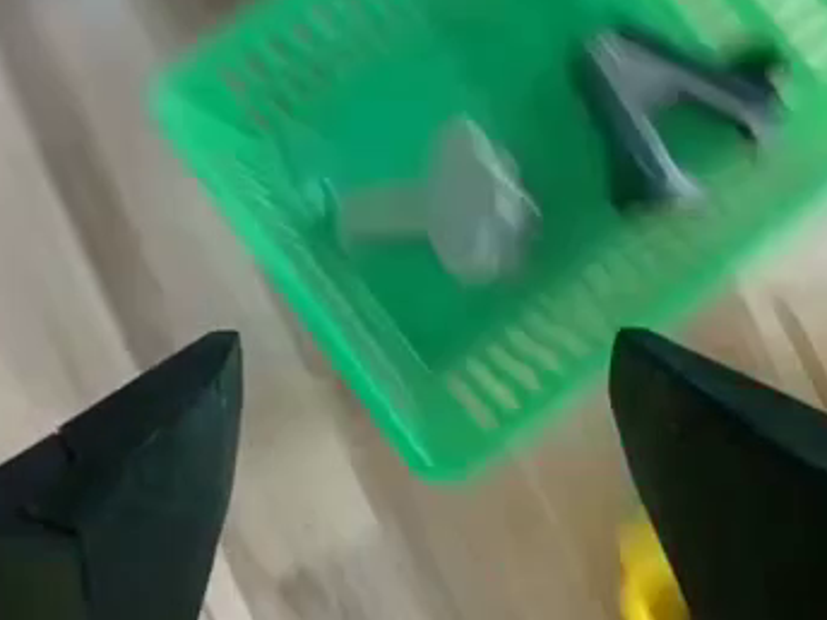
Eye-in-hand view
Can you tell how far the green bin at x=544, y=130 is from the camera (centimetres)?
=> 23.2cm
In order to align with the green bin, should the arm translate left or right?
=> right
